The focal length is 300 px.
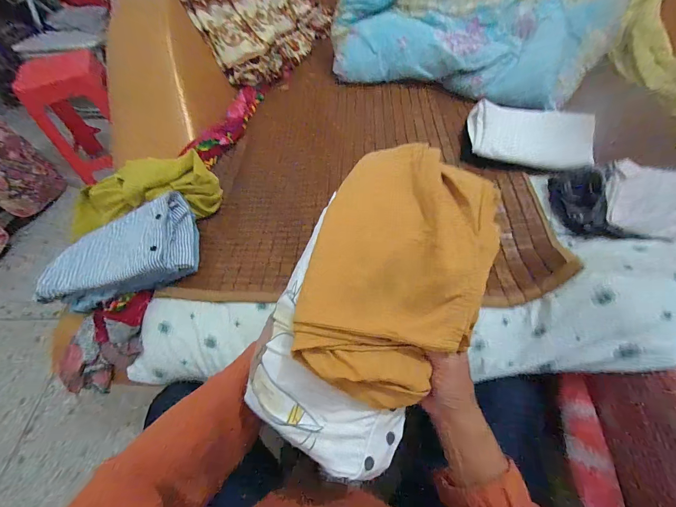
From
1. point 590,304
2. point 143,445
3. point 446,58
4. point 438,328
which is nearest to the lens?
point 438,328

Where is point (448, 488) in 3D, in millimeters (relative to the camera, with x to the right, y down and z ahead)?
(109, 231, 293)

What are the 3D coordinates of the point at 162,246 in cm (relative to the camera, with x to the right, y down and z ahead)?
(-32.1, -1.3, 54.4)

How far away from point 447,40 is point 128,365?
116.1 centimetres

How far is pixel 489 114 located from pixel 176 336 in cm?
86.1

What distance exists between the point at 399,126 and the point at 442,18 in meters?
0.427

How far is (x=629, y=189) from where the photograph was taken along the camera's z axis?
0.514 m

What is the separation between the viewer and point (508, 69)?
84.0cm

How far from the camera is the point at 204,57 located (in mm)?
883

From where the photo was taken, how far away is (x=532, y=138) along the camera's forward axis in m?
0.701

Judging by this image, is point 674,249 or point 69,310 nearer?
point 674,249

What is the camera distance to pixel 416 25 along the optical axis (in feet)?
3.036

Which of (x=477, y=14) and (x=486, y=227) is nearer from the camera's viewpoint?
(x=486, y=227)

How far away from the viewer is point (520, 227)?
61.2 centimetres

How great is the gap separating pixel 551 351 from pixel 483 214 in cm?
27.5

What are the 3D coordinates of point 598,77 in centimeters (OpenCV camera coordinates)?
(95.0, -64.2, 108.7)

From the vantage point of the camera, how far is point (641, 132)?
983 mm

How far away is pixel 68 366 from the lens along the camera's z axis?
1.922ft

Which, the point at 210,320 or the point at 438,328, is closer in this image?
the point at 438,328

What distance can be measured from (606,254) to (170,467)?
0.661 m

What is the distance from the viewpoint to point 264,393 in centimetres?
29.3

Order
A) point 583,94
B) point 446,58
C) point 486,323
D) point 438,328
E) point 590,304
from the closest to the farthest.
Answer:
1. point 438,328
2. point 590,304
3. point 486,323
4. point 446,58
5. point 583,94

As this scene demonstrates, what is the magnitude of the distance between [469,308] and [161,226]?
545 mm
